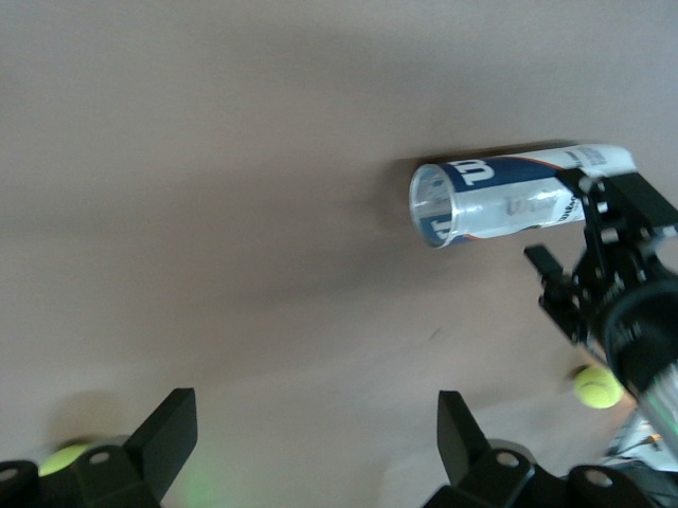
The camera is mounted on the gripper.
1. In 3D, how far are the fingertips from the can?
26.6 centimetres
